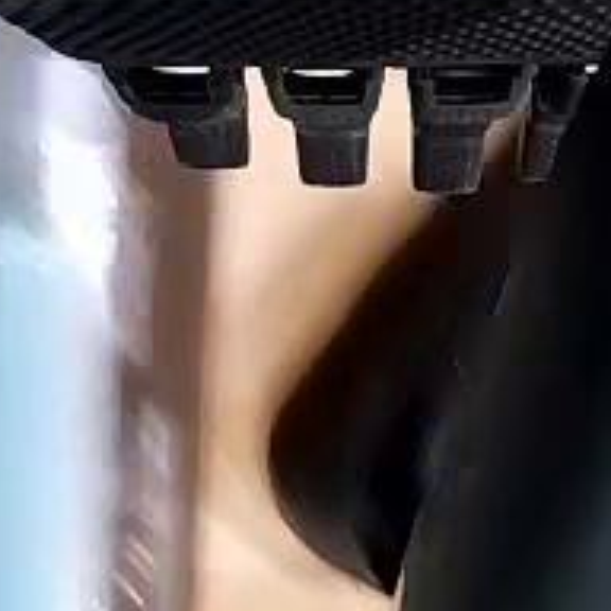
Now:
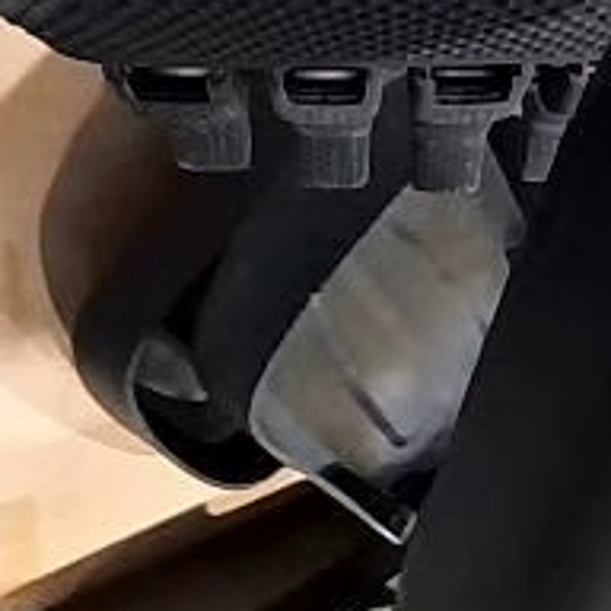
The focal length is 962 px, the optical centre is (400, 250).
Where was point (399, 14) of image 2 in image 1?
on the gripper
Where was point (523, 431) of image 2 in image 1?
on the gripper
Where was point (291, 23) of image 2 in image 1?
on the gripper
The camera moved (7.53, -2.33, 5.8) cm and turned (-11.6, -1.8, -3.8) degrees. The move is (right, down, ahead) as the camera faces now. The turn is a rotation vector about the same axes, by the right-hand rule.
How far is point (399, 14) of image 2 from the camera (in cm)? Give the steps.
Match in image 1: it moves with the camera, so can't triangulate
Depth by eye ≈ 8.7 cm
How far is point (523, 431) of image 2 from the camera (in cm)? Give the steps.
Match in image 1: it moves with the camera, so can't triangulate
Depth by eye ≈ 6.8 cm
